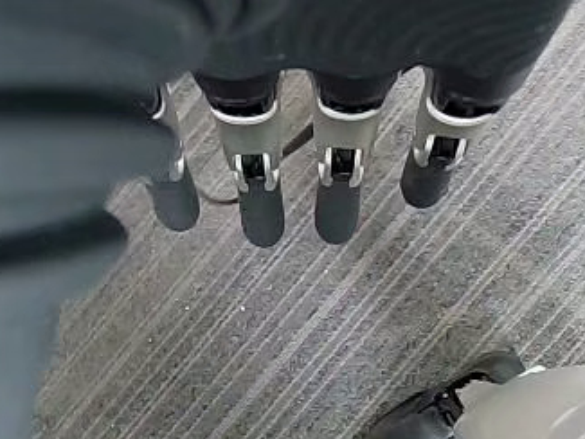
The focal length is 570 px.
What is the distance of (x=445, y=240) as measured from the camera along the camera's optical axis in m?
0.590

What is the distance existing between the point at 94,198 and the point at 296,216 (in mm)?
564

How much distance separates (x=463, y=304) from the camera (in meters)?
0.575

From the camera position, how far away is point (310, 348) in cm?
59.4

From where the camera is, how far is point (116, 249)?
0.068 metres

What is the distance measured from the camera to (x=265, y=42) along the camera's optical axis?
0.084m

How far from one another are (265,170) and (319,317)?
419mm

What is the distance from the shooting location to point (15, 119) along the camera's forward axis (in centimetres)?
4.9

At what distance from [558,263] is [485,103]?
1.561ft

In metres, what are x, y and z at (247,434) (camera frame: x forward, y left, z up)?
(0.590, 0.050, -0.235)

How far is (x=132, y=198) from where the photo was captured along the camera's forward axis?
0.663 meters

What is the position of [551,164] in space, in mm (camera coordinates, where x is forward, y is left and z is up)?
(587, -259, 52)

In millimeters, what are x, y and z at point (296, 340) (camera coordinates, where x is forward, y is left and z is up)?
(598, -3, -132)

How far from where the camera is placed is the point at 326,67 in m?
0.095

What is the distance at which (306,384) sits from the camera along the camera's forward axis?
58.8 cm

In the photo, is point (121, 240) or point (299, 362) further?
point (299, 362)

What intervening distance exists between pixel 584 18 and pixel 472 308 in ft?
1.010

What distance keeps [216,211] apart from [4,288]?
0.590 m

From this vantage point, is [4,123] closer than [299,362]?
Yes

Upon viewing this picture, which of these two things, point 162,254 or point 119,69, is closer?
point 119,69

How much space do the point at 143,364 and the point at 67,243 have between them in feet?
1.991
